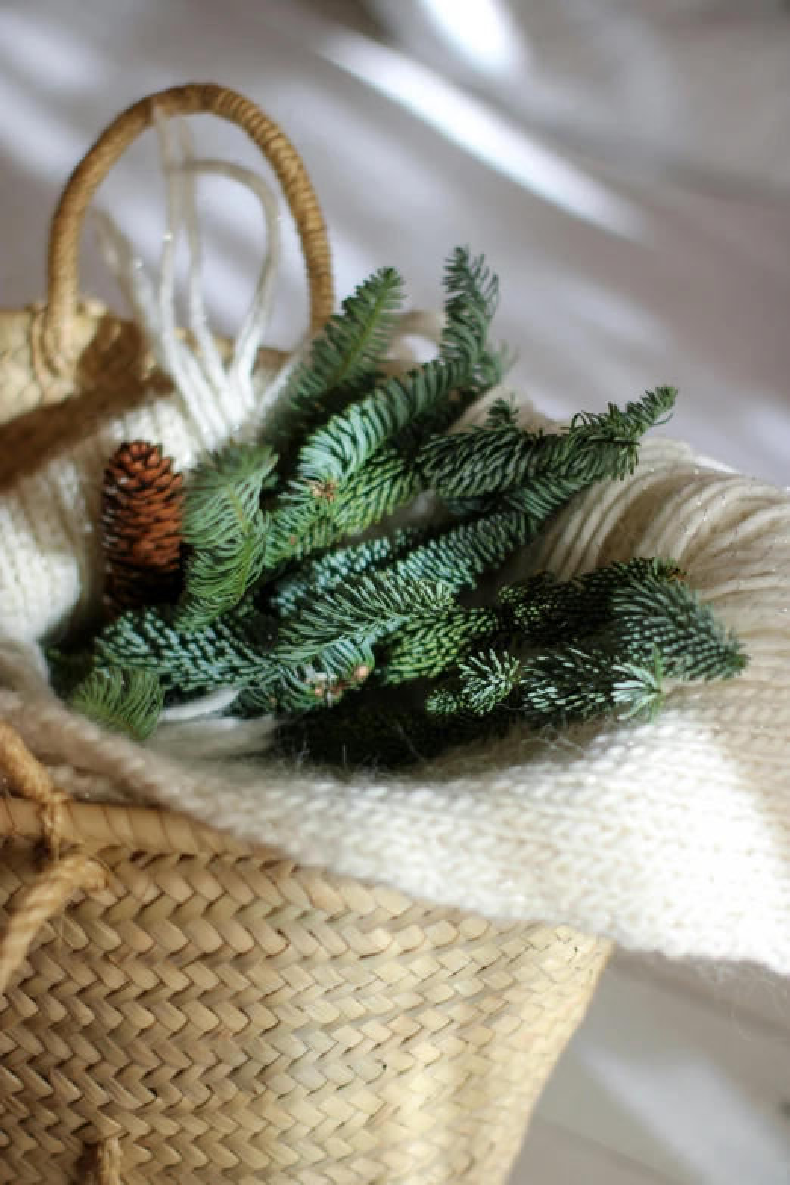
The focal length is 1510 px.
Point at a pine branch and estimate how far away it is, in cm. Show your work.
Location: (388, 424)
Endpoints: (270, 569), (494, 282)
Span in pixels = √((494 − 270)² + (569 − 282)²) = 364 px
True span ≈ 17.4 cm
Distance from the camera = focal length × true span ÷ span in pixels = 1510 × 17.4 ÷ 364 = 72.2 cm
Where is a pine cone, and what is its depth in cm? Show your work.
Location: (141, 528)
Endpoints: (139, 607), (143, 441)
Span in pixels = √((143 − 139)² + (607 − 441)²) = 166 px
True span ≈ 7.9 cm
Distance from the camera = focal length × true span ÷ span in pixels = 1510 × 7.9 ÷ 166 = 71.9 cm
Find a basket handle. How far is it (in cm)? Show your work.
Location: (114, 152)
Endpoints: (50, 251), (298, 158)
Span in pixels = √((298 − 50)² + (251 − 158)²) = 265 px
True span ≈ 14.2 cm
Distance from the camera = focal length × true span ÷ span in pixels = 1510 × 14.2 ÷ 265 = 80.9 cm
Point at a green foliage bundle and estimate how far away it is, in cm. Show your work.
Location: (385, 583)
Endpoints: (52, 656), (669, 565)
Span in pixels = √((669 − 52)² + (656 − 565)²) = 624 px
True span ≈ 28.8 cm
Distance from the camera = focal length × true span ÷ span in pixels = 1510 × 28.8 ÷ 624 = 69.7 cm
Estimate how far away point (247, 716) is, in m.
0.73
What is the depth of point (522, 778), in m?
0.62
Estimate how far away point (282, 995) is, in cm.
62.2
